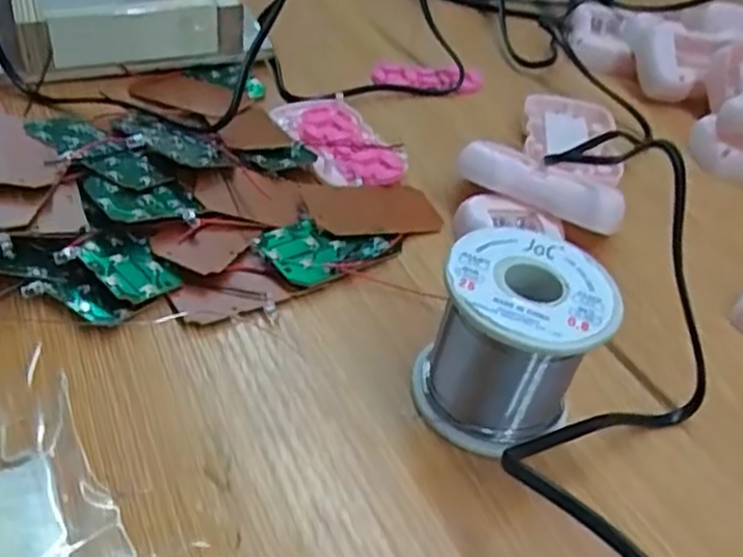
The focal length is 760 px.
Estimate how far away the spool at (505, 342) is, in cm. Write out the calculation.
Edge pixels: (549, 235), (481, 455)
Physical size ~ 8.8 cm
Size in pixels = sqrt((549 - 481)**2 + (455 - 235)**2) = 230 px
Distance = focal length * physical size / size in pixels = 760 * 8.8 / 230 = 29.1 cm
